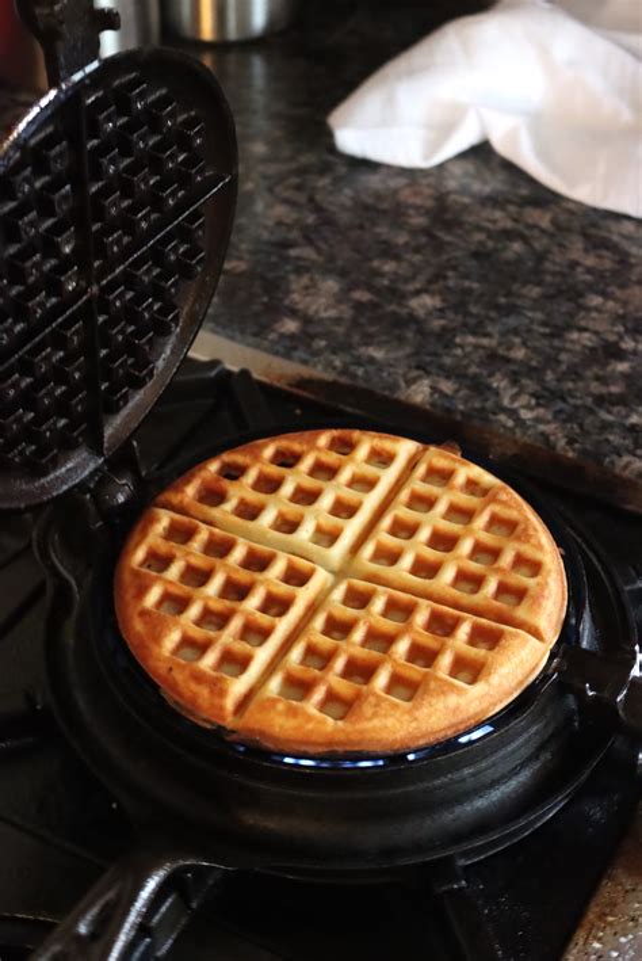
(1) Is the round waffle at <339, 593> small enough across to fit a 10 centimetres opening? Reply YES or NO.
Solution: NO.
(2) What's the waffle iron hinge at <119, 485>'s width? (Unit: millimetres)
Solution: 22 millimetres.
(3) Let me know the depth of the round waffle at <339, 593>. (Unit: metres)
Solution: 0.685 metres.
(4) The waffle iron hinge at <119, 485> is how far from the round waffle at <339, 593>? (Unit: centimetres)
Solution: 10.1 centimetres.
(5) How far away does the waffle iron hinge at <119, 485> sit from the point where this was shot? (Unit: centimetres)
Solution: 70.9 centimetres.
